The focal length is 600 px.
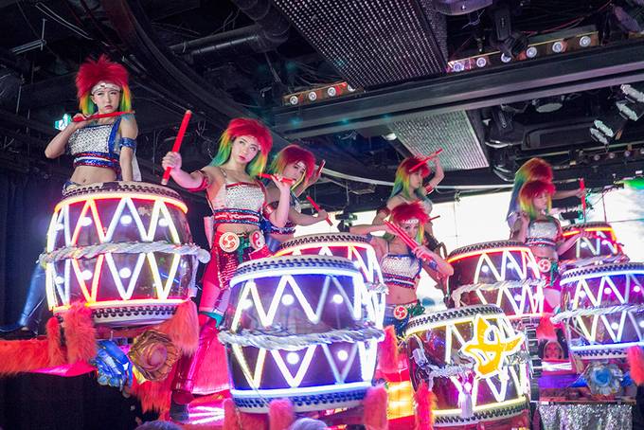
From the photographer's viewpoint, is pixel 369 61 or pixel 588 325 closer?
pixel 588 325

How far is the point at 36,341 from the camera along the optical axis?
7.97 ft

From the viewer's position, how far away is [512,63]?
14.9ft

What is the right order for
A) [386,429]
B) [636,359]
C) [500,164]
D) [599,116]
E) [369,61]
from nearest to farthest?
[386,429] < [636,359] < [369,61] < [599,116] < [500,164]

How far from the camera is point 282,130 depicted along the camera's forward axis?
17.8 feet

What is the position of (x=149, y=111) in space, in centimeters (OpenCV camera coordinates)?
(-153, -92, 529)

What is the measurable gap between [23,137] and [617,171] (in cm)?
648

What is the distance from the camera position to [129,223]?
2387 mm

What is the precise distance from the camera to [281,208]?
132 inches

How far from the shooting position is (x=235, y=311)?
2125mm

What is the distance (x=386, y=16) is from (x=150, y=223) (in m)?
2.17

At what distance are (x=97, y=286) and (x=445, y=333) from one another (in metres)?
1.45

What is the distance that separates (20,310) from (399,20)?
361 centimetres

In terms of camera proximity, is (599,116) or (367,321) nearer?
(367,321)

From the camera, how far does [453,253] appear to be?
4.25 meters

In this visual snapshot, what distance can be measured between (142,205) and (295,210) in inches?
62.0

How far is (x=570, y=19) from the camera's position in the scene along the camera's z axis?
14.9 ft

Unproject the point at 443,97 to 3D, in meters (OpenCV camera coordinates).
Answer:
(0.96, -0.93, 4.72)

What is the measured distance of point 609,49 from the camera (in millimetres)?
4316

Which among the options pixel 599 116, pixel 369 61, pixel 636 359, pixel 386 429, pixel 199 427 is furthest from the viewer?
pixel 599 116

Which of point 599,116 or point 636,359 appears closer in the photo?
point 636,359

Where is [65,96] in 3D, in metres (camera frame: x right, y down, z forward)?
(-2.00, -0.93, 4.66)

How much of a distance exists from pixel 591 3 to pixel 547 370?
9.17 feet
